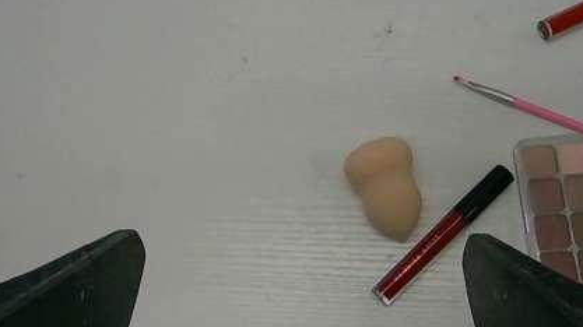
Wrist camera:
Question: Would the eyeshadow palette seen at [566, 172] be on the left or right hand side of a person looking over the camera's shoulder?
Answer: Right.

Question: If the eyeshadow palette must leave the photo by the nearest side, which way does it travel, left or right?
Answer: Right.

